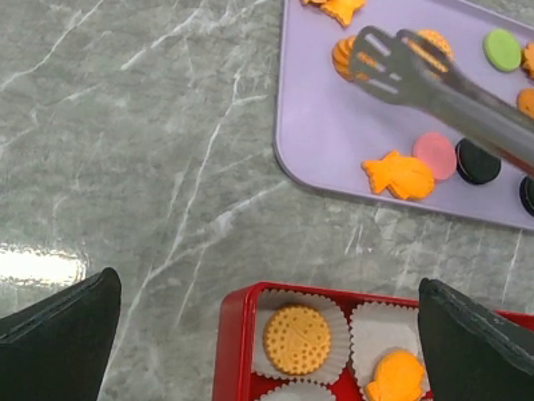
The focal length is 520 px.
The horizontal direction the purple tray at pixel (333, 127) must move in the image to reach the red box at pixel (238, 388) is left.
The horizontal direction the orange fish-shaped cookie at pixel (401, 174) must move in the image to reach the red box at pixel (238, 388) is left.
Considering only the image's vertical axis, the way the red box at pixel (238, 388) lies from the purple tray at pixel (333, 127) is down.
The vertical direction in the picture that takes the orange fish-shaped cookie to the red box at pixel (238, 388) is down.
